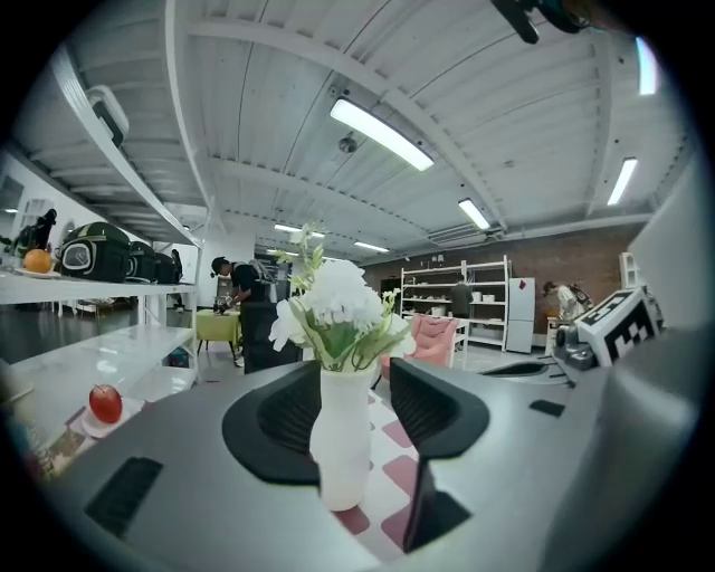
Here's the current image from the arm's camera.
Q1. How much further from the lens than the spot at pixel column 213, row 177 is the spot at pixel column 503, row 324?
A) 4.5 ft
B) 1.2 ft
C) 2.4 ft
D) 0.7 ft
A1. C)

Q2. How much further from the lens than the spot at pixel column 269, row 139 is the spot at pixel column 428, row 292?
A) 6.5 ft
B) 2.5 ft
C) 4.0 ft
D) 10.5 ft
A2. D)

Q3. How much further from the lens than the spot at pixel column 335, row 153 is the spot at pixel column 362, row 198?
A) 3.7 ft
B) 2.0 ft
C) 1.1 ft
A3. A)

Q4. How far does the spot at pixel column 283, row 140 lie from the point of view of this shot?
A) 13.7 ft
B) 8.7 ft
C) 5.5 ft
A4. C)

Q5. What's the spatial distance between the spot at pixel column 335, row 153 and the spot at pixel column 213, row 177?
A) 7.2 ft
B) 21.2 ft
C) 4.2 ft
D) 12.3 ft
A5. A)

